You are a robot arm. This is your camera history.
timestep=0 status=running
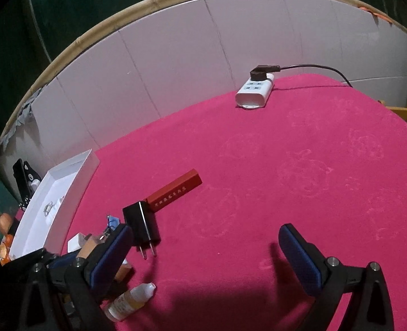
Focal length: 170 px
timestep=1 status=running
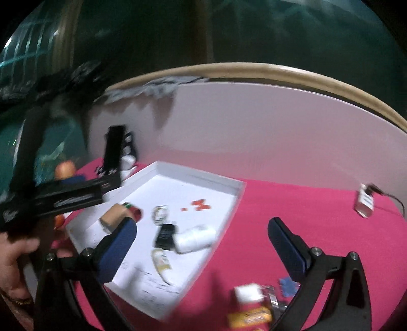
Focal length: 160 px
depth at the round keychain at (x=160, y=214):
289 millimeters
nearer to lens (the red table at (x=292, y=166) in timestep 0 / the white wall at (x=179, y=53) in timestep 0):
the red table
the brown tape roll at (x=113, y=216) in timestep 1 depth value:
236 millimeters
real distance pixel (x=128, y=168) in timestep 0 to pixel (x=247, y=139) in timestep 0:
210 millimeters
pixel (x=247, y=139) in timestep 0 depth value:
240 millimeters
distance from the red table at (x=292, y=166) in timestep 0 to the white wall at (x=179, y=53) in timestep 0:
326 millimeters
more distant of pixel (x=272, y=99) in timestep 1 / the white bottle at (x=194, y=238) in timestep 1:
pixel (x=272, y=99) in timestep 1
